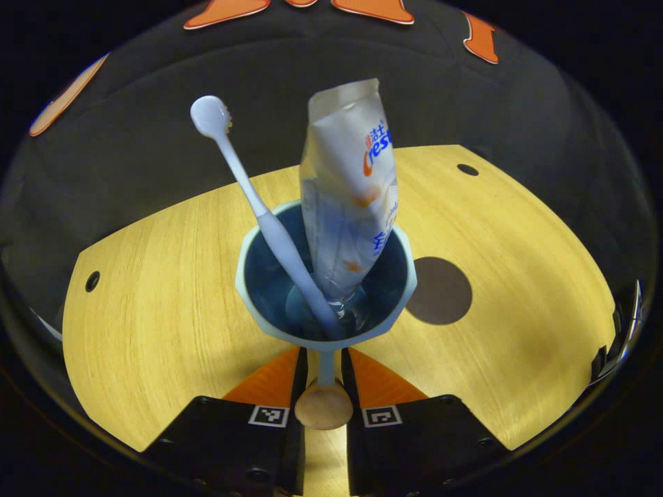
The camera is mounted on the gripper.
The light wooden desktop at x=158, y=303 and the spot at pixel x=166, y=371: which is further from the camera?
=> the light wooden desktop at x=158, y=303
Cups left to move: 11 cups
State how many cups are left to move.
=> There are 11 cups left to move.
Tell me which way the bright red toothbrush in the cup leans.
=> The toothbrush is pale blue, not red; it leans left.
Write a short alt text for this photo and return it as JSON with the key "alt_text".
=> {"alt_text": "A toothbrush and a tube of toothpaste standing in a light blue cup above a wooden table"}
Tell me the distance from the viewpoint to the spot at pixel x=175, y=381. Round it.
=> approximately 0.17 meters
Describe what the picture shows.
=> A gripper with black and orange fingers is at a light blue cup holding a toothbrush and a white tube, over a light wooden table with a dark round patch on it.
